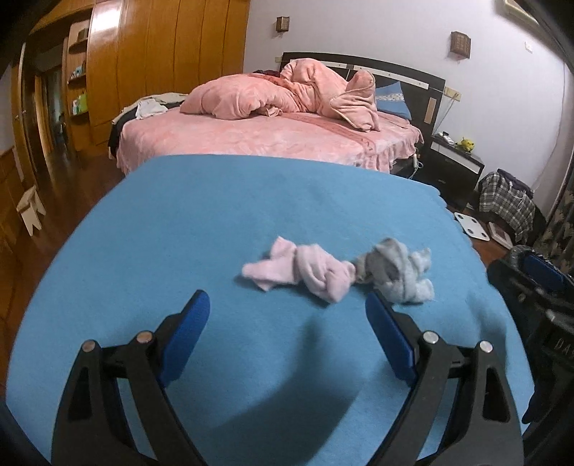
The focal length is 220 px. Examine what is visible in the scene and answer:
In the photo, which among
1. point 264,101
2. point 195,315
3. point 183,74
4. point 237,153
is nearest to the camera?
point 195,315

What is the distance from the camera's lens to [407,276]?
15.2 cm

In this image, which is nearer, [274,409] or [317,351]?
[274,409]

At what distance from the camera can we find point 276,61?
91.43 inches

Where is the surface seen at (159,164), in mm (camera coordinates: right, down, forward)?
(-242, -134, 348)

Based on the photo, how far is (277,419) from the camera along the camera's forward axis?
3.91 inches

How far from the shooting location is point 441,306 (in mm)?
172

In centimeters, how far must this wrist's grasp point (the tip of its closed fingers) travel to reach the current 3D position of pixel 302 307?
4.4

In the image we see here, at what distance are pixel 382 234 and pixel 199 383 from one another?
239 mm

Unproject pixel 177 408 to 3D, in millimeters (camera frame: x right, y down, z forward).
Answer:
(-70, 110, 94)

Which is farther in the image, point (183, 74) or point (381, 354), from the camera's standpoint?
point (183, 74)

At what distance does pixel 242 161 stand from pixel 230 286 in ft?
0.820

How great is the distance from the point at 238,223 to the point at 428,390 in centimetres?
22.4

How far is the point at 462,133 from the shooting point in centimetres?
138.2

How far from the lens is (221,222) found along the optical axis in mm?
236

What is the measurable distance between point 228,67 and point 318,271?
3.652 m

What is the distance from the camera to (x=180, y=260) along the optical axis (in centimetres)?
19.0

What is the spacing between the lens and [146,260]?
183mm

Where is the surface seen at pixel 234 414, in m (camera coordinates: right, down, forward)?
(-0.033, 0.110, 0.099)

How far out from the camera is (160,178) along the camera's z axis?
0.306m

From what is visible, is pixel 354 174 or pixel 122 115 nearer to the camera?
pixel 354 174

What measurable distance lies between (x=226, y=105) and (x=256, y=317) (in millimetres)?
905

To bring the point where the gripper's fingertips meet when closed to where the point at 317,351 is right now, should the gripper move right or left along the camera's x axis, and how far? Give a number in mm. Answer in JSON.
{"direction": "right", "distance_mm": 21}

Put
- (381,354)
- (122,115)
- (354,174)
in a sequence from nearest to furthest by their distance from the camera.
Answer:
(381,354)
(354,174)
(122,115)

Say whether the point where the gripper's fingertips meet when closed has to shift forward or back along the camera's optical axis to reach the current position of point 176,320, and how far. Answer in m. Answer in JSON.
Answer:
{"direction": "back", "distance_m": 0.051}

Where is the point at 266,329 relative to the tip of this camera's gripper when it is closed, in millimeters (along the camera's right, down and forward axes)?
(-15, 34, 19)

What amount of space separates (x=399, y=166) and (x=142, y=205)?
1392 millimetres
